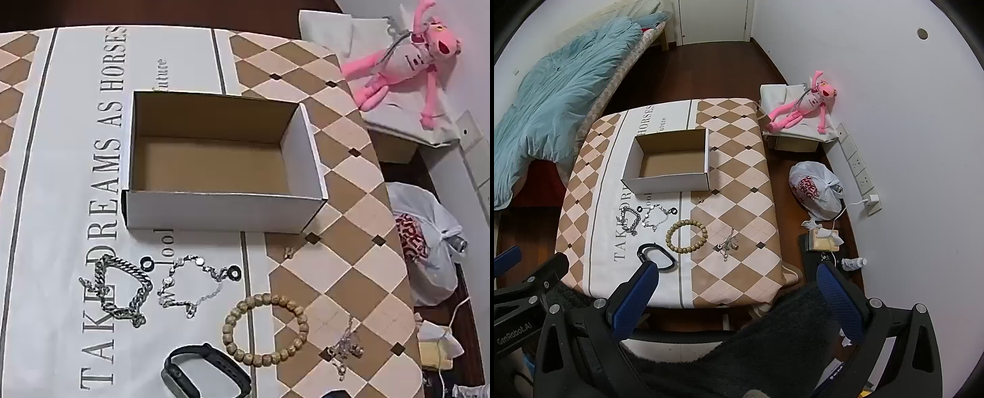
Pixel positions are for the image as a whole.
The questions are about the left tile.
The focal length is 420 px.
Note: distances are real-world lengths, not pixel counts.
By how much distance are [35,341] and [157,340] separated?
0.363 ft

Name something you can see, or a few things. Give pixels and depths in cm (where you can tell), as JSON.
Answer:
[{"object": "plastic bag", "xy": [427, 241], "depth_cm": 81.8}, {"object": "wooden bead bracelet", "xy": [265, 331]}, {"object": "black smart band", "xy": [206, 376]}, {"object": "thick silver chain", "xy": [121, 291]}, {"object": "small silver charm chain", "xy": [343, 346]}, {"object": "thin silver disc bracelet", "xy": [191, 284]}]

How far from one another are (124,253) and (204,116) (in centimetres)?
16.9

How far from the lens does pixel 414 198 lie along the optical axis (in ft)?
3.090

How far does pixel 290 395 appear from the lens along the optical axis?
34.5cm

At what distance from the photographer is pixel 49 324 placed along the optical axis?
1.058ft

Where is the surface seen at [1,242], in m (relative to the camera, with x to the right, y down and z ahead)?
(-0.234, 0.036, 0.349)

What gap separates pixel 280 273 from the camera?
0.405m

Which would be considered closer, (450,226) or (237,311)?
(237,311)

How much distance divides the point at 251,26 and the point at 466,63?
2.496ft

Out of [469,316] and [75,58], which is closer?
[75,58]

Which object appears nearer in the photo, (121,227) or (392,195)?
(121,227)

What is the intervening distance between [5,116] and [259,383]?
0.409m

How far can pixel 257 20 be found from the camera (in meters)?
1.415

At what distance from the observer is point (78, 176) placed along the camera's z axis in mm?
407

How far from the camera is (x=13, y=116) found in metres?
0.431

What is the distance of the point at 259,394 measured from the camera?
0.338m

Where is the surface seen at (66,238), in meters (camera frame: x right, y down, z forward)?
(-0.170, 0.035, 0.369)
